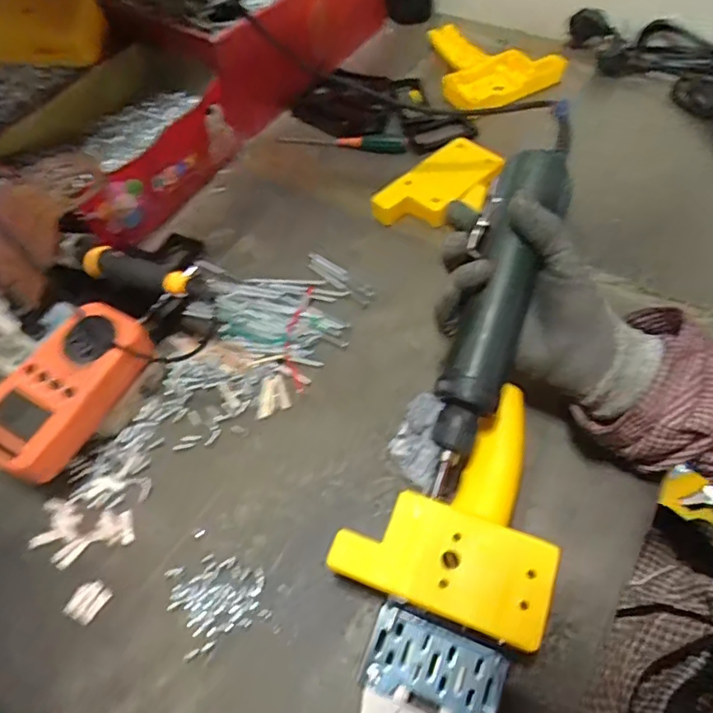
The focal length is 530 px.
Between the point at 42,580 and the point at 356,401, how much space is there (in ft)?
0.83

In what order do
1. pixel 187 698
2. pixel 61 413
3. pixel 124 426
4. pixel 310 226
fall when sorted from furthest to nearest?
pixel 310 226 > pixel 124 426 > pixel 61 413 > pixel 187 698

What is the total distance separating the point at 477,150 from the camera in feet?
1.70

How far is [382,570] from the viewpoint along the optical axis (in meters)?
0.31

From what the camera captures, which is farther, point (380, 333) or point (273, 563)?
point (380, 333)

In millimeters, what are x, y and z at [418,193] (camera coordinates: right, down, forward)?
(59, -154, 505)

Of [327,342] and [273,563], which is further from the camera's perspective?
[327,342]

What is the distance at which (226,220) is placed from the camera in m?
0.54

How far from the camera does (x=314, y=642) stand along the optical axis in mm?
336

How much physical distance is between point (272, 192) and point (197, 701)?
1.414ft

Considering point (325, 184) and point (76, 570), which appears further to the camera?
point (325, 184)

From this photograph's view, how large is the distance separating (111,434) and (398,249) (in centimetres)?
29.5

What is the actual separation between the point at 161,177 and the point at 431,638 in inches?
17.92

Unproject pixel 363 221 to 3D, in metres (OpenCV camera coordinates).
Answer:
(0.007, -0.132, 0.522)

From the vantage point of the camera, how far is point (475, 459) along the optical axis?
350 millimetres

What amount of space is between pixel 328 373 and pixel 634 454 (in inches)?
9.07

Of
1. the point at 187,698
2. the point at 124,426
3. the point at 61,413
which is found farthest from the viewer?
the point at 124,426

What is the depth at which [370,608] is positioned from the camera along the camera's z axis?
0.34 metres

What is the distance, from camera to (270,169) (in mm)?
557

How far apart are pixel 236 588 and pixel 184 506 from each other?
72mm

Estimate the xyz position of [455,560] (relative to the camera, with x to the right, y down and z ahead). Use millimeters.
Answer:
(58, 120, 313)

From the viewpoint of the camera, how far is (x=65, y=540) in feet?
1.25

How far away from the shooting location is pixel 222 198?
0.55m
